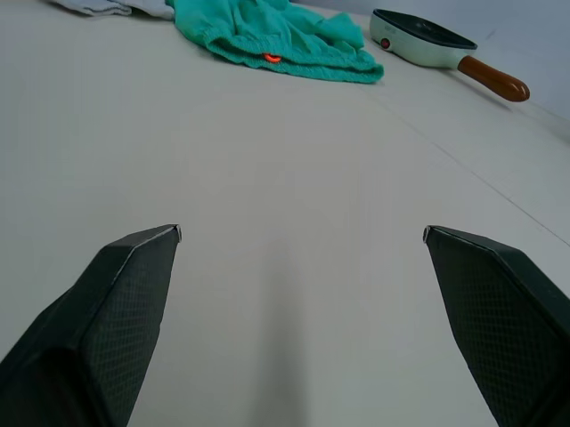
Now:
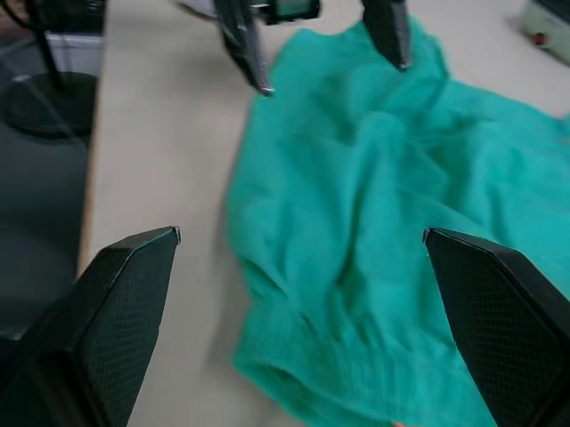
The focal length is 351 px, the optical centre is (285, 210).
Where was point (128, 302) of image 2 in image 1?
on the gripper
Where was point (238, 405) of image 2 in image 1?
hidden
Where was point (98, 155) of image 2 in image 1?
out of view
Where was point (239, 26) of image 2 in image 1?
out of view
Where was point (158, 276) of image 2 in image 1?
on the gripper
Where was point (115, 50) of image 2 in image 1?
out of view
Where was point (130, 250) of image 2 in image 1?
on the gripper
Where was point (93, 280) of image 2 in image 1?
on the gripper
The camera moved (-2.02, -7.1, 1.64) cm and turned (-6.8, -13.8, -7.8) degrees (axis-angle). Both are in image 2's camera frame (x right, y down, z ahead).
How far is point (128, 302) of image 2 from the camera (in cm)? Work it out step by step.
In image 1: it moves with the camera, so can't triangulate
Depth ≈ 6.9 cm
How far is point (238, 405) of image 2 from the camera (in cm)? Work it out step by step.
In image 1: hidden, so can't triangulate
Depth ≈ 14.0 cm
